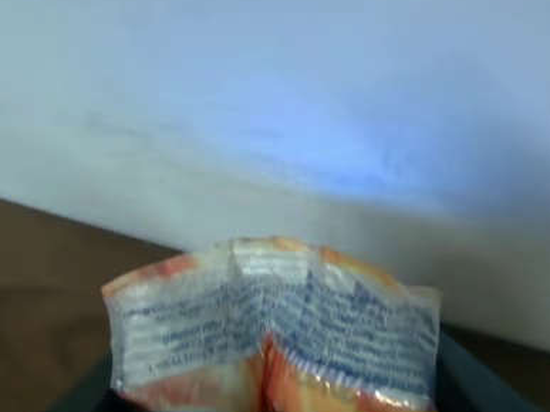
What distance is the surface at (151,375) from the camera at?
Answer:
Around 7.1 cm
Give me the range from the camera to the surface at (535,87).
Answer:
Around 19.5 cm
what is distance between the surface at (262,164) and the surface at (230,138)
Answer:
Around 2.6 cm
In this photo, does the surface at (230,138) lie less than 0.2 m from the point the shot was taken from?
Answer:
No
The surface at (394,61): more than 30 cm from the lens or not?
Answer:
No
